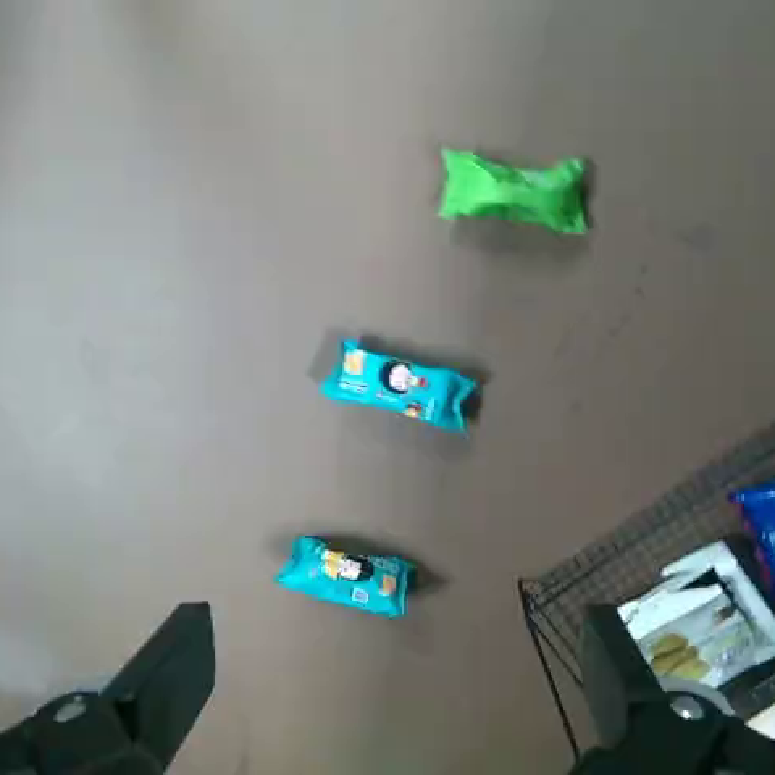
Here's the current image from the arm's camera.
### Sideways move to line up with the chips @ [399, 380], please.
2.5 centimetres to the left.

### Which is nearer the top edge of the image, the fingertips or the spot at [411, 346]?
The spot at [411, 346].

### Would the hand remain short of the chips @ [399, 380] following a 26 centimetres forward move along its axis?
Yes.

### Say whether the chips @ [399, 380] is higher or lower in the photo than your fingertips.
Higher.

